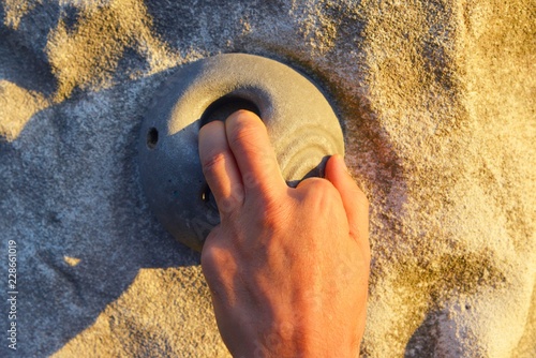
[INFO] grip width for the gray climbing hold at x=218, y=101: 12 cm.
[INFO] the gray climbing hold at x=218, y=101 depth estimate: 47 cm.
